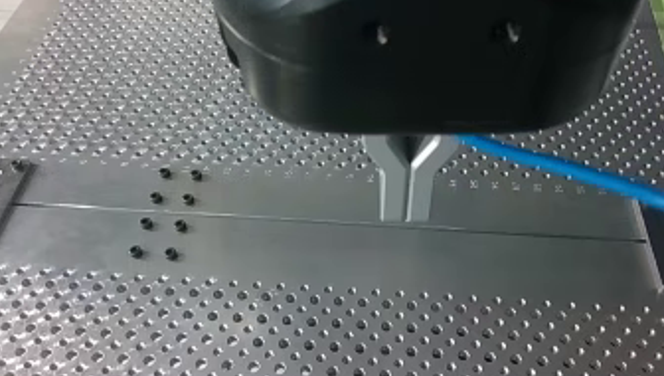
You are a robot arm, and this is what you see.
<question>distance from camera to the spot at pixel x=605, y=105 (millimeters)? Just the number.</question>
<answer>633</answer>
<question>Quick one: depth of the spot at pixel x=99, y=309 (millimeters)? Just the number.</question>
<answer>494</answer>
<question>What's the straight distance from the spot at pixel x=182, y=335 over to the spot at pixel x=226, y=103 (millimeters)? Just the number.</question>
<answer>266</answer>
<question>How far away does the spot at pixel x=220, y=137 sit from the point where this was shot (millimeters)? Just the number.</question>
<answer>615</answer>
<question>What is the distance between the camera and the spot at pixel x=226, y=103 (millimeters)? Just the number.</question>
<answer>646</answer>
